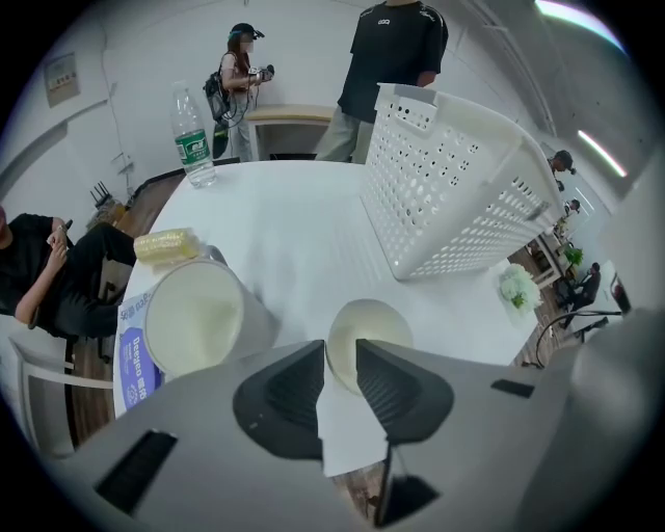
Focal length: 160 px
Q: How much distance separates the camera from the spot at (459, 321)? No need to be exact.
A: Roughly 8 inches
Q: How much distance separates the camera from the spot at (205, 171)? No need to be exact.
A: Roughly 10 inches
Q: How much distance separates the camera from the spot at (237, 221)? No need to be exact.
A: Roughly 9 inches
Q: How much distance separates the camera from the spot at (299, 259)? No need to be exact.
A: Roughly 9 inches
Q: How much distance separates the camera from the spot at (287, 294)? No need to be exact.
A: Roughly 8 inches
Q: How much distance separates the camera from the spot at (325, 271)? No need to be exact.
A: Roughly 9 inches
